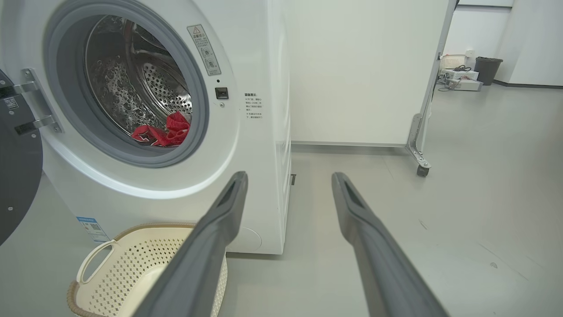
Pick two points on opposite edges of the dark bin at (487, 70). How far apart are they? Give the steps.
True size ≈ 22.3 cm
Edges: (474, 69), (496, 72)
Size in pixels = √((496 − 474)² + (72 − 69)²) = 22 px
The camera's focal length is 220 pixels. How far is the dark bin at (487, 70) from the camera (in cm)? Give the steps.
Depth = focal length × true size / size in pixels = 220 × 22.3 / 22 = 223.0 cm
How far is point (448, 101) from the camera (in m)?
1.802
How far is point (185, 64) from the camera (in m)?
0.335
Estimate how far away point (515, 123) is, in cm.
132.3
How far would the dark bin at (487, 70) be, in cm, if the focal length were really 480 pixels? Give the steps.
Depth = focal length × true size / size in pixels = 480 × 22.3 / 22 = 486.5 cm
